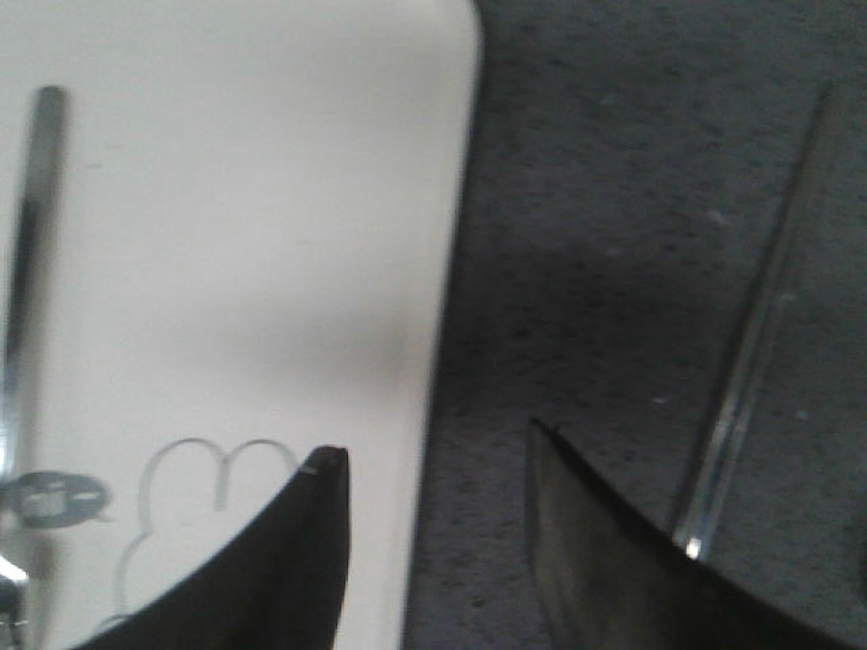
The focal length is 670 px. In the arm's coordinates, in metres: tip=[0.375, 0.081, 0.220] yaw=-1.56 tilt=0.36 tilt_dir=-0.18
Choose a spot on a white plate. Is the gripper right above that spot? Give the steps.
White plate: pixel (245, 274)
Where the gripper would land: (422, 406)
Error right in the image ≈ -0.056 m
Error up in the image ≈ 0.044 m
Image right, in the arm's axes = (cos(yaw), sin(yaw)) = (cos(-1.56), sin(-1.56)) = (0.011, -1.000)
Image up, in the arm's axes = (-sin(yaw), cos(yaw)) = (1.000, 0.011)
Move = error right × image right + error up × image up = -0.056 × (0.011, -1.000) + 0.044 × (1.000, 0.011) = (0.043, 0.056) m
Goal = tip + move = (0.375, 0.081) + (0.043, 0.056) = (0.418, 0.137) m
Length of the move = √(0.043² + 0.056²) = 0.071 m
Lined up (within 0.02 m)? 0.071 ≥ 0.02, so no
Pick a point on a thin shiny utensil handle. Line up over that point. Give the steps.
Thin shiny utensil handle: pixel (46, 129)
Where the gripper would land: (422, 406)
Error right in the image ≈ -0.114 m
Error up in the image ≈ 0.089 m
Image right, in the arm's axes = (cos(yaw), sin(yaw)) = (cos(-1.56), sin(-1.56)) = (0.011, -1.000)
Image up, in the arm's axes = (-sin(yaw), cos(yaw)) = (1.000, 0.011)
Move = error right × image right + error up × image up = -0.114 × (0.011, -1.000) + 0.089 × (1.000, 0.011) = (0.088, 0.115) m
Goal = tip + move = (0.375, 0.081) + (0.088, 0.115) = (0.463, 0.196) m
Length of the move = √(0.088² + 0.115²) = 0.145 m
Lined up before the move (within 0.02 m)? 0.145 ≥ 0.02, so no
